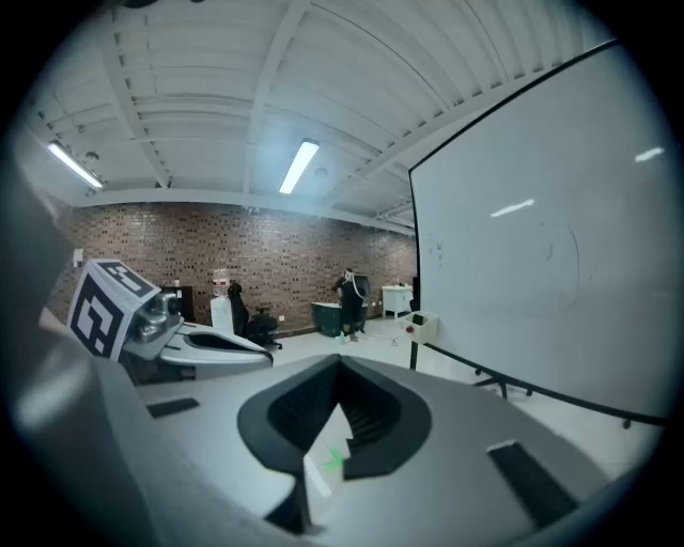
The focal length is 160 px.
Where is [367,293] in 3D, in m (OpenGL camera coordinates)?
(0.432, -0.365, -2.740)

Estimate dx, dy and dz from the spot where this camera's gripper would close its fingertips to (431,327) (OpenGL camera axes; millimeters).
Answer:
(383, -181, -505)

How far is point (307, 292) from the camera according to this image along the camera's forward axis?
10.580 ft

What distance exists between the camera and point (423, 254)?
0.710 meters

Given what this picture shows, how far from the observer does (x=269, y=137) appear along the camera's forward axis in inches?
63.20

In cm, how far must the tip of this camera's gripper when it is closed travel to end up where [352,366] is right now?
2.1

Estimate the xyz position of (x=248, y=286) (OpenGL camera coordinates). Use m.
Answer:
(-1.658, -0.263, -2.631)

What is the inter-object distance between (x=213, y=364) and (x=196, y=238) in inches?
127.05

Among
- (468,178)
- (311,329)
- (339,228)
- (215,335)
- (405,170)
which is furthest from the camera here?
(339,228)

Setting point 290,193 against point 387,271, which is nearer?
point 290,193

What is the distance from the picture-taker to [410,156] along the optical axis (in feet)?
6.865

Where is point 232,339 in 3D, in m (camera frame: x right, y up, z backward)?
(-0.120, -0.074, -0.150)

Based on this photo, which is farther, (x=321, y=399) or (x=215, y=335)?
(x=215, y=335)

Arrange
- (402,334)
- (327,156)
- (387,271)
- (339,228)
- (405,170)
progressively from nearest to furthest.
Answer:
1. (327,156)
2. (405,170)
3. (402,334)
4. (339,228)
5. (387,271)

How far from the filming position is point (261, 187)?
8.642 feet

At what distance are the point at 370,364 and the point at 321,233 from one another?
11.471 feet

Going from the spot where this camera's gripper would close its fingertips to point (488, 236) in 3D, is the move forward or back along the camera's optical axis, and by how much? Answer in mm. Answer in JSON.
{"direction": "forward", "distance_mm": 307}

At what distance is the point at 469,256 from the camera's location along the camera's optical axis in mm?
488

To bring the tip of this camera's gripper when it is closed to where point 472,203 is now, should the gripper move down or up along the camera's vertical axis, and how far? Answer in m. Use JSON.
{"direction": "up", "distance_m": 0.296}

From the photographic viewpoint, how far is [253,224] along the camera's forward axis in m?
2.706

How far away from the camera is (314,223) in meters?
3.363

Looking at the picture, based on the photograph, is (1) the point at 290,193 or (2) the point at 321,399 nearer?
(2) the point at 321,399

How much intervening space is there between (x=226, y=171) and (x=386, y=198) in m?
3.161

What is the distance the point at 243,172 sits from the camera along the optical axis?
213.2 centimetres

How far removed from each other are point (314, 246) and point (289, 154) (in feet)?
5.922

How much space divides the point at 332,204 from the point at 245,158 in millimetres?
1947

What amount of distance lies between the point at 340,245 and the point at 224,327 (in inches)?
109.35
